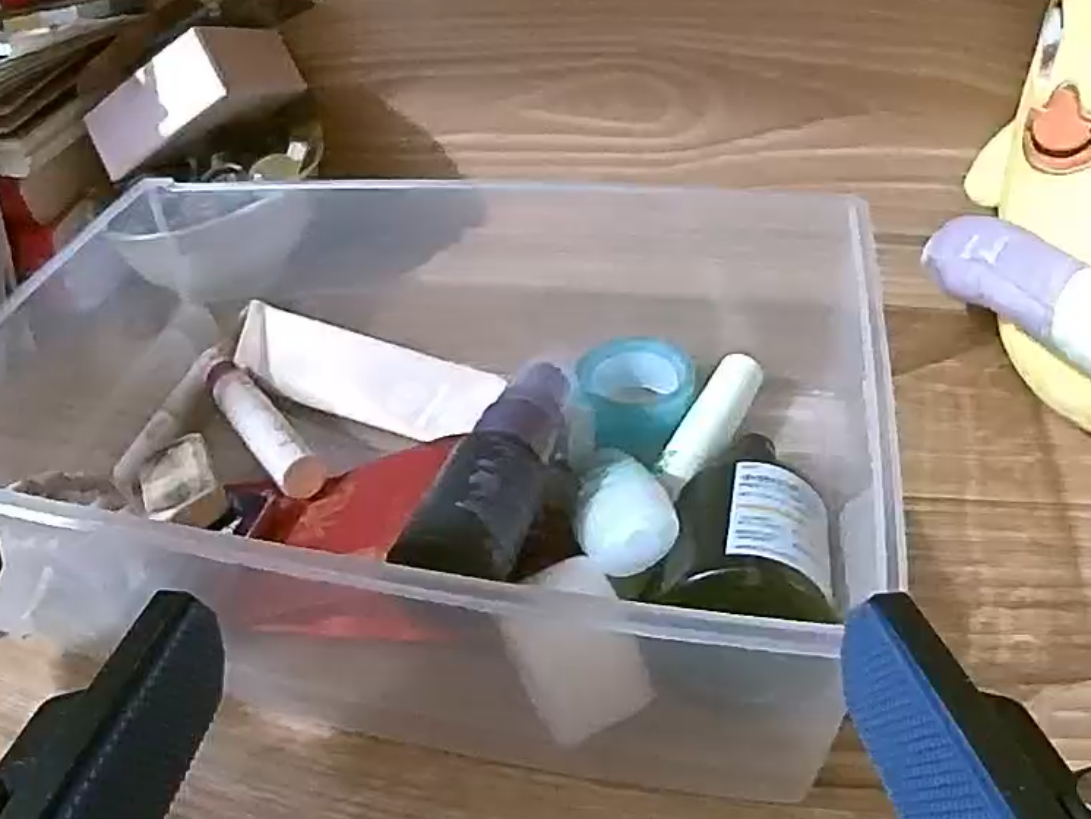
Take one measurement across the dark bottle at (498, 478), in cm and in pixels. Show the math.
Physical span ≈ 2.4 cm
Opposite edges: (453, 451), (542, 505)
Apparent span = √((542 - 453)² + (505 - 451)²) = 104 px
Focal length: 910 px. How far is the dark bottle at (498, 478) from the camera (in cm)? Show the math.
Depth = focal length × physical span / apparent span = 910 × 2.4 / 104 = 21.0 cm
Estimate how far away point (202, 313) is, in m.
0.345
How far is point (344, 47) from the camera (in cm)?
38.4
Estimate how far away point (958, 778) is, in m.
0.078
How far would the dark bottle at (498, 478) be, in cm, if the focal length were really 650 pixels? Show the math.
Depth = focal length × physical span / apparent span = 650 × 2.4 / 104 = 15.0 cm
